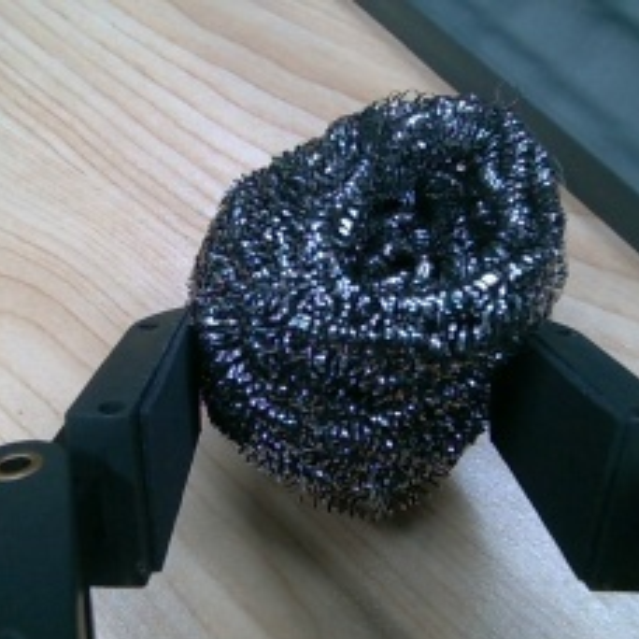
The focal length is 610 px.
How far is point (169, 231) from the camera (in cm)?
15.3
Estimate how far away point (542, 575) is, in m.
0.110
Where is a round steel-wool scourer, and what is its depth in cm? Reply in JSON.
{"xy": [326, 379], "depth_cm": 7.4}
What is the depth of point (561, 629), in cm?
10.6
